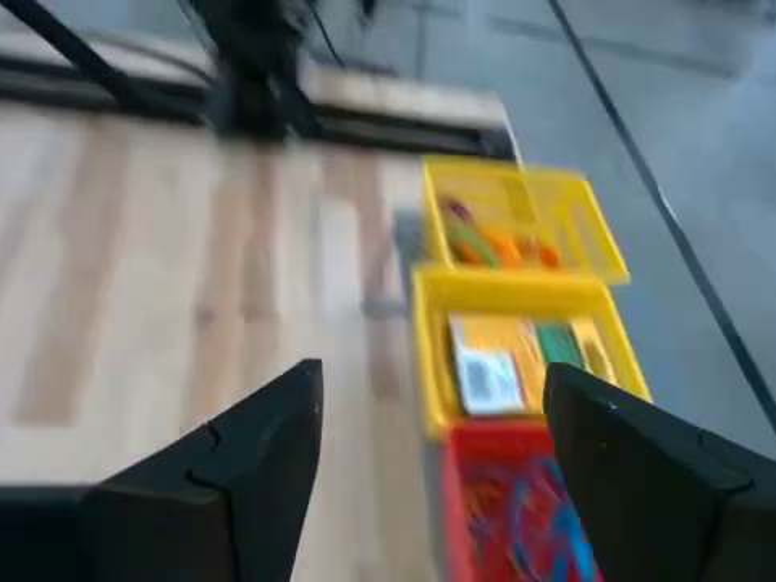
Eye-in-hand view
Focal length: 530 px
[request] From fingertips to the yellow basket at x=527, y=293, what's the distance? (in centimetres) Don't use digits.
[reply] Twenty-eight centimetres.
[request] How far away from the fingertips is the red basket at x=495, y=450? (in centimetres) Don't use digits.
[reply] Twenty-four centimetres.
